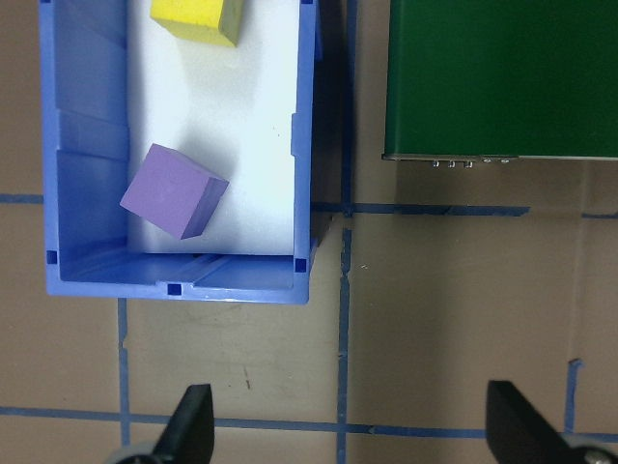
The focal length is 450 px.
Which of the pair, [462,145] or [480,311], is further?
[480,311]

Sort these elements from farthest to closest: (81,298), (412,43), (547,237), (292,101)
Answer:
(81,298) → (547,237) → (292,101) → (412,43)

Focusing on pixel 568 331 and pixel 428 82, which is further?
pixel 568 331

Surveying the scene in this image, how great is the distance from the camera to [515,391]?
0.430ft

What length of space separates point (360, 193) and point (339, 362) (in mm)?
180

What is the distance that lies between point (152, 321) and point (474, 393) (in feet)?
1.150

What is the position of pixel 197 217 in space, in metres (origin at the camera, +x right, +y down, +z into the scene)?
(-0.101, -0.014, 0.389)

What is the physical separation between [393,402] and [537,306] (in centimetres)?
17.8

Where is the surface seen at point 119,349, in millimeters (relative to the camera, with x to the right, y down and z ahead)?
(-212, 128, 488)

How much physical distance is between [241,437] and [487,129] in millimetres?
399

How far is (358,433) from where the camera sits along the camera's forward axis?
0.479 metres

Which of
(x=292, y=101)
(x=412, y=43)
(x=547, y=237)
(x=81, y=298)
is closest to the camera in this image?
(x=412, y=43)

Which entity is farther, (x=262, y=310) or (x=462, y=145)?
(x=262, y=310)

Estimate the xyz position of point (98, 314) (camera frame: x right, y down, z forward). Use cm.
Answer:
(-23.3, 8.9, 48.6)

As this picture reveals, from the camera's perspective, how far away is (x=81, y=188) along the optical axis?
365 mm

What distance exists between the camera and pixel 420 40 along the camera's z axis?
1.213 feet

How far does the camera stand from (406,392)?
0.472 metres

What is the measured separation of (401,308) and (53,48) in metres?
0.378

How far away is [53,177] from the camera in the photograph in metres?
0.335

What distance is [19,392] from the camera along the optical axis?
0.501 m

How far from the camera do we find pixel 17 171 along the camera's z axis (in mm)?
476

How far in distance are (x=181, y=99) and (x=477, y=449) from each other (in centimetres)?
46.7

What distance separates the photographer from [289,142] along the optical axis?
42.1 centimetres
